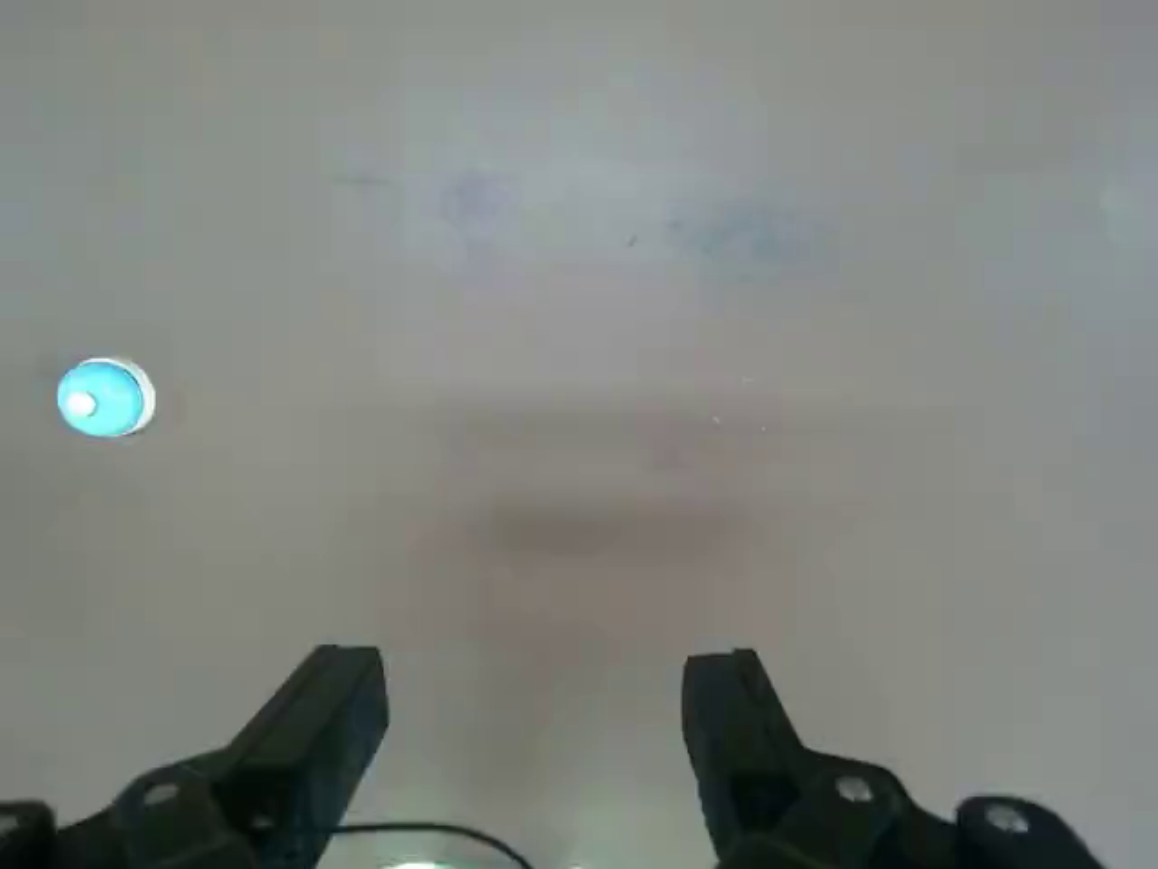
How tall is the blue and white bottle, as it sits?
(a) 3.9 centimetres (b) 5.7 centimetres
(a)
